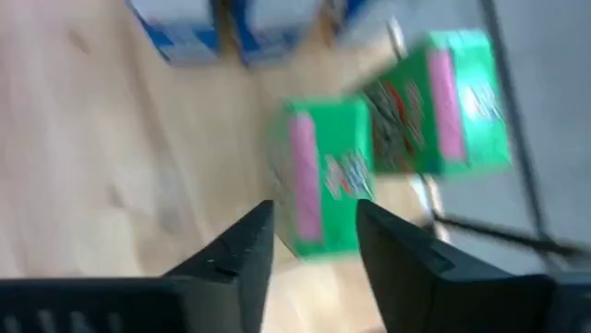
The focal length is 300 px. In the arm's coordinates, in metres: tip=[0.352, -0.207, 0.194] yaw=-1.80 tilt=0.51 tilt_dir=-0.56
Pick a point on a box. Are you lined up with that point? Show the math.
Box: at (434, 97)
Where the gripper would land: (309, 213)
Error right in the picture: about 0.066 m
Error up in the picture: about 0.057 m
Picture right, in the arm's axes = (cos(yaw), sin(yaw)) = (cos(-1.80), sin(-1.80)) = (-0.227, -0.974)
Picture up, in the arm's axes = (-sin(yaw), cos(yaw)) = (0.974, -0.227)
Move = error right * picture right + error up * picture up = 0.066 * (-0.227, -0.974) + 0.057 * (0.974, -0.227) = (0.041, -0.077) m
New position = tip + move = (0.352, -0.207) + (0.041, -0.077) = (0.393, -0.284) m
Distance to move = sqrt(0.041^2 + (-0.077)^2) = 0.087 m
Lined up (within 0.02 m)? 0.087 >= 0.02, so no
